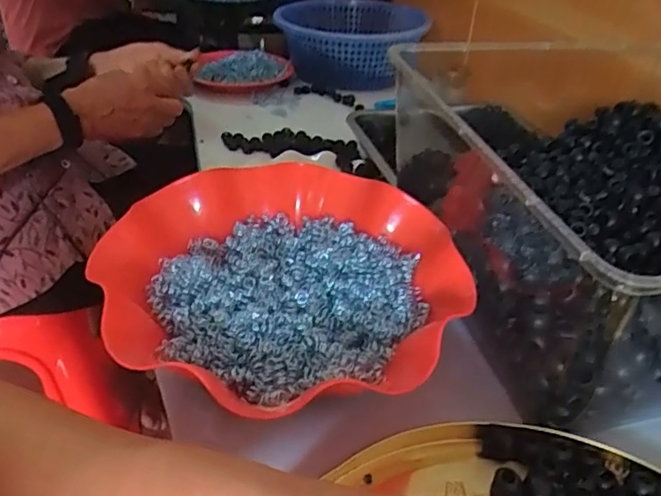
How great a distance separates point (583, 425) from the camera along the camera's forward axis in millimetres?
336

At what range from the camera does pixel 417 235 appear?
41.8 centimetres

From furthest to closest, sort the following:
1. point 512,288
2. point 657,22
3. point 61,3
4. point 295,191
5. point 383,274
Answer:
point 61,3 → point 657,22 → point 295,191 → point 383,274 → point 512,288

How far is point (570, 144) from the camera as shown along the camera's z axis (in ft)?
1.64

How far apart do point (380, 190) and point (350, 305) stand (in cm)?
11.3

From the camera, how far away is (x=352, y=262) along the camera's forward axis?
1.330ft

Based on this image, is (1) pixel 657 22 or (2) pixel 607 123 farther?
(1) pixel 657 22

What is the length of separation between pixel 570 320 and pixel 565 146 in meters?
0.23

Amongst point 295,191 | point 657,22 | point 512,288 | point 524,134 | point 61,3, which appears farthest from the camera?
point 61,3

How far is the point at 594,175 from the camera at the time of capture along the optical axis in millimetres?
453

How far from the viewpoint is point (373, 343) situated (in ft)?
1.17

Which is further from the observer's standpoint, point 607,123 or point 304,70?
point 304,70

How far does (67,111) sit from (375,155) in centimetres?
37.3

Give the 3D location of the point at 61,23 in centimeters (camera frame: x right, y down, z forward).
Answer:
(-60.0, -50.0, 129.2)

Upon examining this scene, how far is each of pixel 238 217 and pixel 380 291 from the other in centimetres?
13.1

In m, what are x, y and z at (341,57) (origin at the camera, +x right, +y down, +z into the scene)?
(0.018, -0.315, 0.960)

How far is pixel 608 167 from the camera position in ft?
1.48

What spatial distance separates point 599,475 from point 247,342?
0.682ft

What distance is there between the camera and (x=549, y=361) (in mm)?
326

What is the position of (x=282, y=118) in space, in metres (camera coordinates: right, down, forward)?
(-0.074, -0.200, 0.895)

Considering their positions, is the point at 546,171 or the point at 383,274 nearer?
the point at 383,274

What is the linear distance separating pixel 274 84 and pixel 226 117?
13.6 centimetres

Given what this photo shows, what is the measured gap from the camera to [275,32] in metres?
1.91
